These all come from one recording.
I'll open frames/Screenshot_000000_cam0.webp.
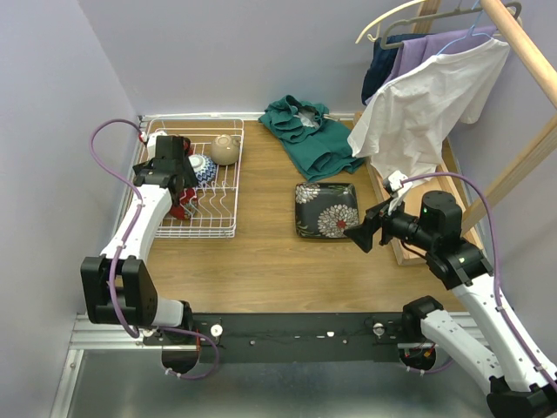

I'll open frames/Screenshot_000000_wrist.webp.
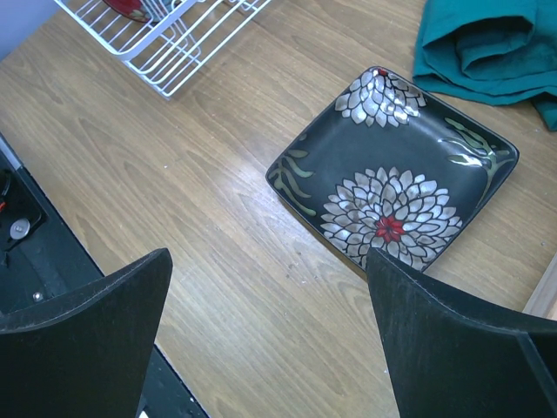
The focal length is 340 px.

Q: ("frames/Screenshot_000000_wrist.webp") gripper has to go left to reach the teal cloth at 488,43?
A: no
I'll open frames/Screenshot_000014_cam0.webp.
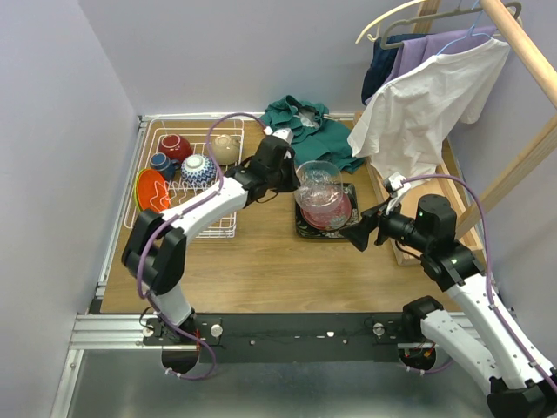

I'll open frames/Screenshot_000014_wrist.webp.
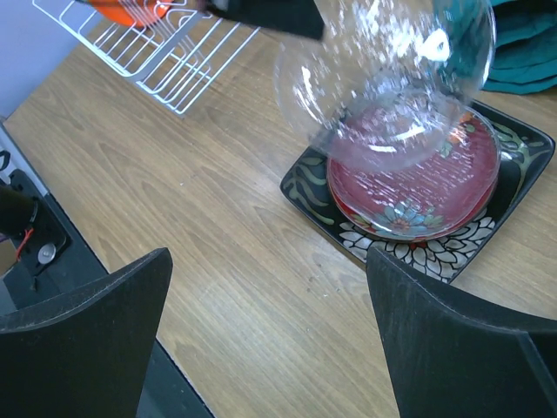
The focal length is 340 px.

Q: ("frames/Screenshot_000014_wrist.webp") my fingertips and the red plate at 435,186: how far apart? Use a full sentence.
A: From the fingertips, the distance to the red plate at 435,186 comes to 22.5 cm.
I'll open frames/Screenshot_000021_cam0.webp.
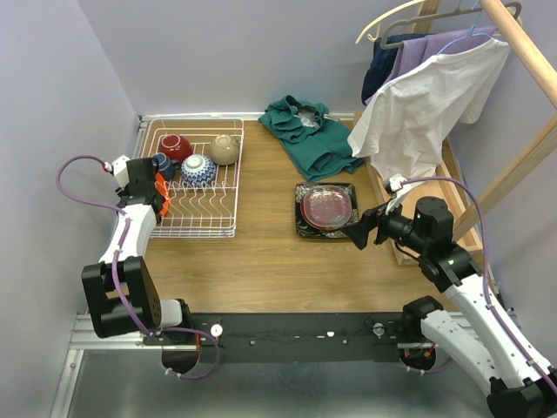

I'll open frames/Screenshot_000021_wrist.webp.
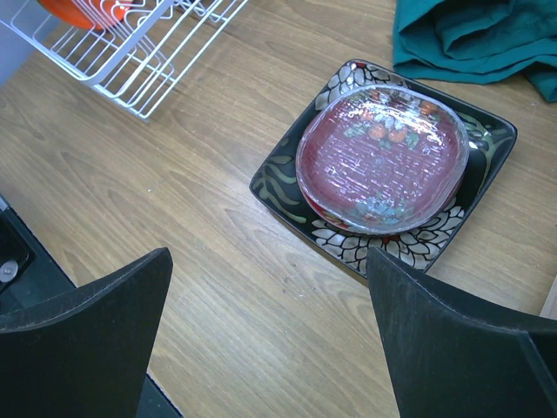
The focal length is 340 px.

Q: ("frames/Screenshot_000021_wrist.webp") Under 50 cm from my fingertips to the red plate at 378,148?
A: yes
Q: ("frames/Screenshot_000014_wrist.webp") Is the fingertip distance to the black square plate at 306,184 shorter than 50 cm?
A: yes
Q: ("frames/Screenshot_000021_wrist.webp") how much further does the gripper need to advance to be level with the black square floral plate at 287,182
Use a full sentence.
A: The approach-axis offset between the TCP and the black square floral plate at 287,182 is 17.3 cm.
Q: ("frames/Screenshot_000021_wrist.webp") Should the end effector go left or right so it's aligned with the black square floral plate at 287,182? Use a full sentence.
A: Measured against the claw, the black square floral plate at 287,182 lies right.
